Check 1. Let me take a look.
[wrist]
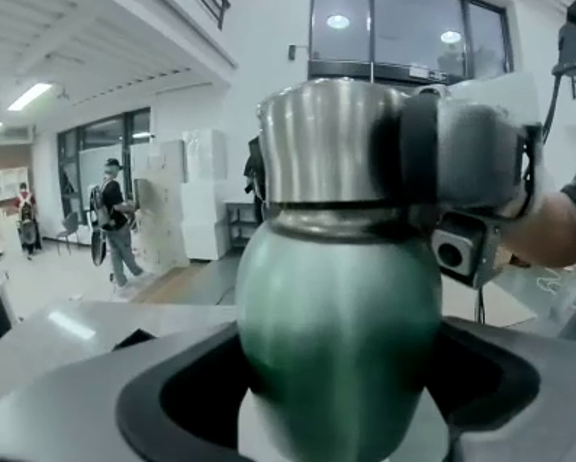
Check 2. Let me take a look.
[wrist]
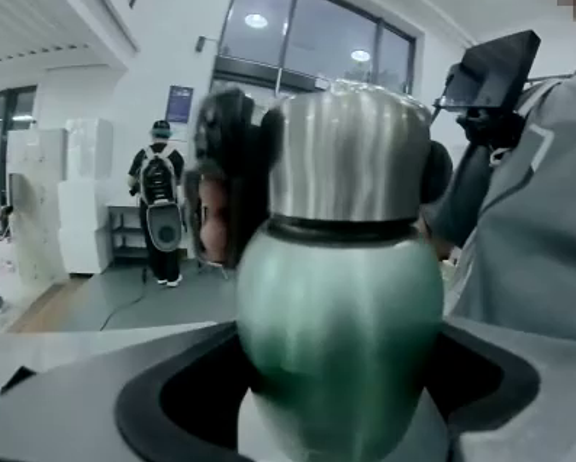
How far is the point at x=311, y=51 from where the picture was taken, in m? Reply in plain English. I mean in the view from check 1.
2.56 metres.
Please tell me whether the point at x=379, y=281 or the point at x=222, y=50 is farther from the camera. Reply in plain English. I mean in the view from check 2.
The point at x=222, y=50 lies farther out.
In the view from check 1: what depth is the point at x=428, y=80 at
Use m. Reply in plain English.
Around 2.38 metres.
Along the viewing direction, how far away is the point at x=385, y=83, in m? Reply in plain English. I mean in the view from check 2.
Depth: 3.32 metres.
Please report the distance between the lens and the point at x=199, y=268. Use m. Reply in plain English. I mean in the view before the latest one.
Estimated at 2.92 metres.
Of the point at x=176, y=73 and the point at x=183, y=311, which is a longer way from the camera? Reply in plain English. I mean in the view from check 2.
The point at x=176, y=73 is more distant.
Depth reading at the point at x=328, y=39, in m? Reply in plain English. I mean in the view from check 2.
Estimated at 2.84 metres.
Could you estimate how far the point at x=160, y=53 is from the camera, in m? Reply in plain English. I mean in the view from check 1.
2.07 metres.
